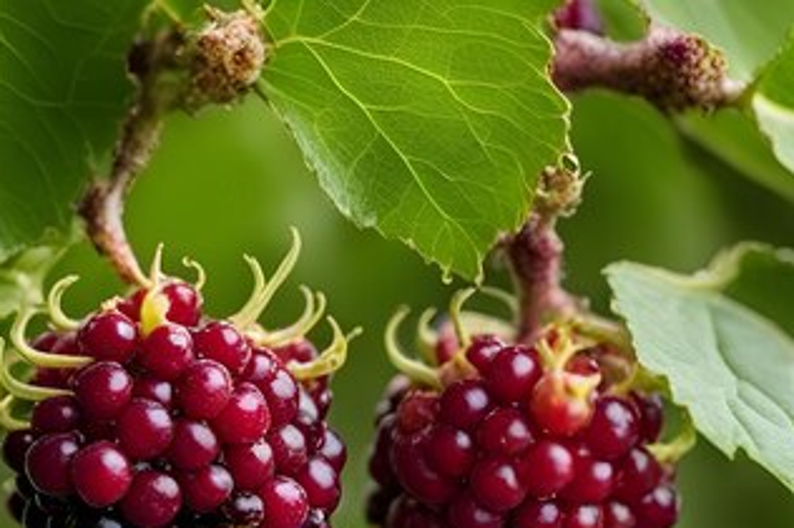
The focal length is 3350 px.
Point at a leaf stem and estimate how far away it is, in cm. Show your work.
Position in the image: (134, 154)
Opposite edges: (114, 270), (164, 31)
Size in pixels = √((164 − 114)² + (270 − 31)²) = 244 px
Actual size ≈ 1.6 cm
Distance from the camera = focal length × actual size ÷ size in pixels = 3350 × 1.6 ÷ 244 = 22.0 cm
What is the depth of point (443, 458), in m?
0.22
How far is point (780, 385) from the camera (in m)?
0.23
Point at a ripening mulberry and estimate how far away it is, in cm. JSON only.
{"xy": [179, 456], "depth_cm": 20.2}
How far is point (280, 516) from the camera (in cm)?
20.3
